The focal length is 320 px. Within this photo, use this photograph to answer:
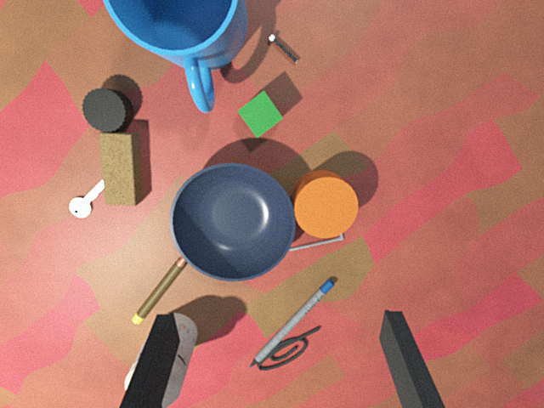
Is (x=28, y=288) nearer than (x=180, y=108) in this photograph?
No

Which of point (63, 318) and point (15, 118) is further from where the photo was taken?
point (63, 318)

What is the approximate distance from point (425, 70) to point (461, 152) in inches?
3.56

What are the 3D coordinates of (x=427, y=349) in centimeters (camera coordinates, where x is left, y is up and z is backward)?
(-19.0, -17.8, -39.5)

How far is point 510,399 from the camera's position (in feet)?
1.38

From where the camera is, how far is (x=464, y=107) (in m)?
0.32

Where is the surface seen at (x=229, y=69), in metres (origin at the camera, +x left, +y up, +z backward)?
(0.040, 0.125, -0.301)

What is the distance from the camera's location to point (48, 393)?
401 mm

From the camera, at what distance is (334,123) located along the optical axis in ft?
1.04

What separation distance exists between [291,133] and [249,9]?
0.377 ft

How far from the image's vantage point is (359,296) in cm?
37.2

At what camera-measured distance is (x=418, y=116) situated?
316 mm

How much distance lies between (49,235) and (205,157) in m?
0.19

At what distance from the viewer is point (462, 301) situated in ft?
1.24

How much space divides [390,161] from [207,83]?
192mm

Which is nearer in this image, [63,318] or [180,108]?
[180,108]

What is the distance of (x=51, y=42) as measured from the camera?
29.1 centimetres
